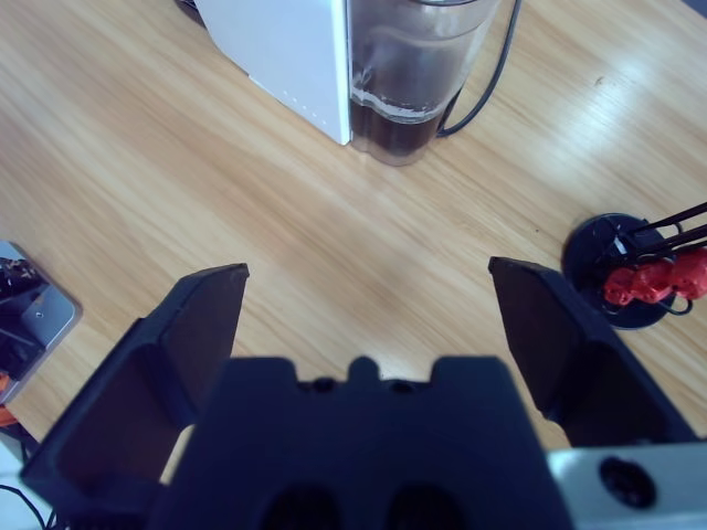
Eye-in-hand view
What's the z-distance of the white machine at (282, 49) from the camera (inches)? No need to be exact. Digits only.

10

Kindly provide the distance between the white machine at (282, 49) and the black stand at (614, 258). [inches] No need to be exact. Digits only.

13

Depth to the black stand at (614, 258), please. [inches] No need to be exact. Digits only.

11

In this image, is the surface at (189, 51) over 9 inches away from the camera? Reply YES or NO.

YES

